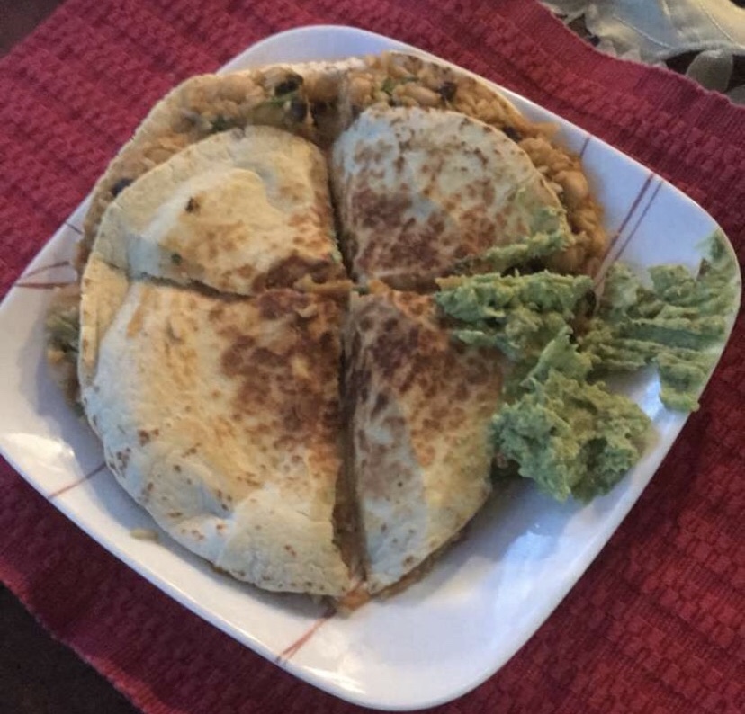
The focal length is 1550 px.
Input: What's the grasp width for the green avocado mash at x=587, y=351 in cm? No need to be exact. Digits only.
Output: 11
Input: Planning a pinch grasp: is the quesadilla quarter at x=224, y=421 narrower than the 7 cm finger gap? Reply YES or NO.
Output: NO
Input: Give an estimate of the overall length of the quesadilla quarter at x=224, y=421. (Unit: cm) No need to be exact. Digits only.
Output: 17
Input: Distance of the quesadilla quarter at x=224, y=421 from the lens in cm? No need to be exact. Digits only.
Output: 65
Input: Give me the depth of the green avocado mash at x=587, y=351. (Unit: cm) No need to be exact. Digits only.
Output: 65
